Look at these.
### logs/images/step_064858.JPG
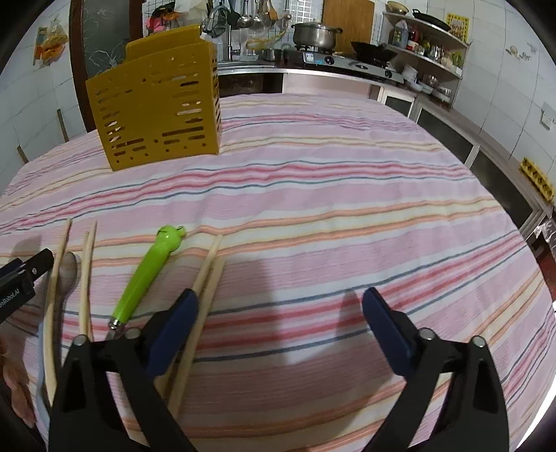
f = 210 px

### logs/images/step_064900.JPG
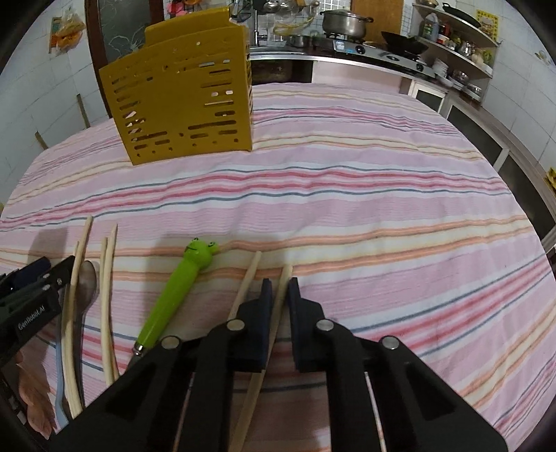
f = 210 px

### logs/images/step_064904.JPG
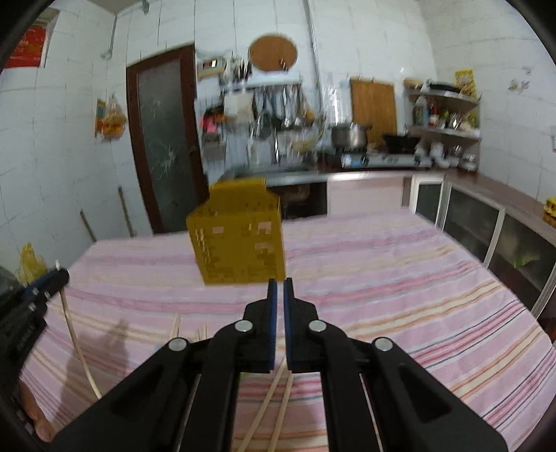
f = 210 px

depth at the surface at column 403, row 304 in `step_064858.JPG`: 0.120m
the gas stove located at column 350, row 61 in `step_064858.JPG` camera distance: 0.840m
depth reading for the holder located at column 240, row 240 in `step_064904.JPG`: 0.330m
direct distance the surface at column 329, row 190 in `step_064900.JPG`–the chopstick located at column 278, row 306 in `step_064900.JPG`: 0.101m
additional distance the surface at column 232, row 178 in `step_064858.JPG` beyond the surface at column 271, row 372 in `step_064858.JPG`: 0.096m
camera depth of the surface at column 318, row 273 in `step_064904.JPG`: 0.368m
